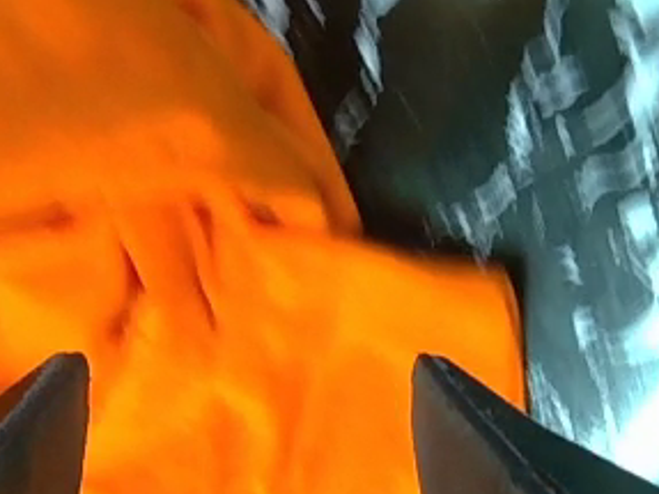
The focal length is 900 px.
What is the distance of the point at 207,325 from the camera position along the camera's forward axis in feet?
0.829

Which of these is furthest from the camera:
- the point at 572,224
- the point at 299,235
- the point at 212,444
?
the point at 212,444

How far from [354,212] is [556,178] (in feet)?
0.178

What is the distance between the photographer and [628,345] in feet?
0.723

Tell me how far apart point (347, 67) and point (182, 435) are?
118 mm

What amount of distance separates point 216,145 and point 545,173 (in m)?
0.078

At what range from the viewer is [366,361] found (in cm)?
25.1

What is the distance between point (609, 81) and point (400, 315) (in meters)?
0.077

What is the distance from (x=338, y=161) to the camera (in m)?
0.246

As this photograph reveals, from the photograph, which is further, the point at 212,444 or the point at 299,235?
the point at 212,444

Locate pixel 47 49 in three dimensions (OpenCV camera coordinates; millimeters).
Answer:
(-64, -45, 201)

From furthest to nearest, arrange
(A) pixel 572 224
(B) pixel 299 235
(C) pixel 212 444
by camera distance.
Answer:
(C) pixel 212 444
(B) pixel 299 235
(A) pixel 572 224

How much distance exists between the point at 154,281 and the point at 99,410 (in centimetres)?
4.6

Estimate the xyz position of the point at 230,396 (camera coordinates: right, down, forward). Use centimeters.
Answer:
(-2.9, 4.4, 26.1)

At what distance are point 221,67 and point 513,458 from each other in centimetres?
14.6

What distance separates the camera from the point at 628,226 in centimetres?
21.1

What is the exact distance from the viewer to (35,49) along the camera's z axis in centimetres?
20.0

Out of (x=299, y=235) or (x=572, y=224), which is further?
(x=299, y=235)

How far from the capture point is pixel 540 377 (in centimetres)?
23.5

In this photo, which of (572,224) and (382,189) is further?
(382,189)

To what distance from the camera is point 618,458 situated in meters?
0.230

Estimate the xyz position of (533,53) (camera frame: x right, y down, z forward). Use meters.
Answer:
(0.046, -0.044, 0.210)

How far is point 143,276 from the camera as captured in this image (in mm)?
241
